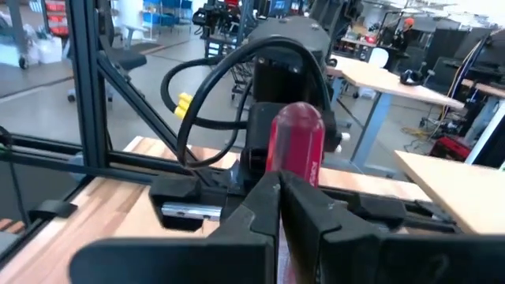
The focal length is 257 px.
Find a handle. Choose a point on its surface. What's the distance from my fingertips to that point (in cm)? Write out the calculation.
Where the fingertips would meet: pixel (276, 184), depth ≈ 10.9 cm
Handle: pixel (297, 154), depth ≈ 11.9 cm
Forward = object depth − fingertip depth = 11.9 − 10.9 = 1.0 cm
Right of the fingertips ≈ 1.1 cm
Down from the fingertips ≈ -1.2 cm
Straight-line distance = √(forward² + right² + down²) = √(1.0² + 1.1² + (-1.2)²) = 1.9 cm
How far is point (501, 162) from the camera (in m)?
1.447
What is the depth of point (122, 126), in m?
2.154
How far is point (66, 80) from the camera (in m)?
2.855
